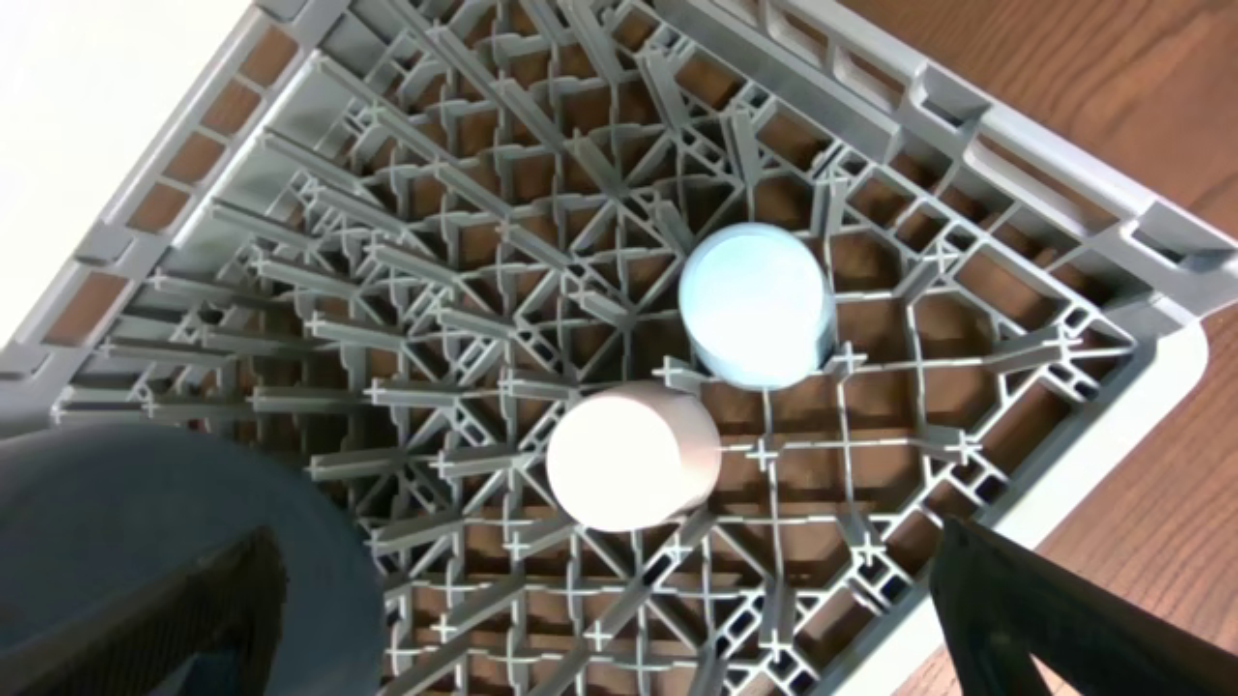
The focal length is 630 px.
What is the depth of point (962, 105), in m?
0.249
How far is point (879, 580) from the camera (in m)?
0.310
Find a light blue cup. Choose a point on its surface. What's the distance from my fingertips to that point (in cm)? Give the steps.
Where the fingertips would meet: pixel (611, 575), depth ≈ 9.5 cm
Light blue cup: pixel (755, 296), depth ≈ 25.0 cm
Forward = object depth - fingertip depth = 25.0 - 9.5 = 15.5 cm
Right of the fingertips ≈ 5.7 cm
Down from the fingertips ≈ -5.4 cm
Distance = √(forward² + right² + down²) = √(15.5² + 5.7² + (-5.4)²) = 17.4 cm
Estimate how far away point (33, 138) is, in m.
0.423
